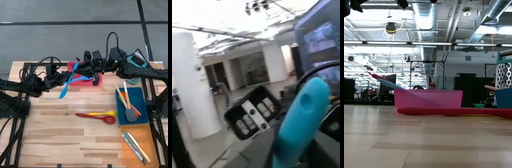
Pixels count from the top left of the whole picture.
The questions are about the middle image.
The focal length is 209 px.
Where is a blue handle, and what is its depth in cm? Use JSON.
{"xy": [299, 122], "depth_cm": 8.6}
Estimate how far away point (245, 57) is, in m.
5.268
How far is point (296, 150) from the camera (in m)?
0.092
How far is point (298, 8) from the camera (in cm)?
486.1
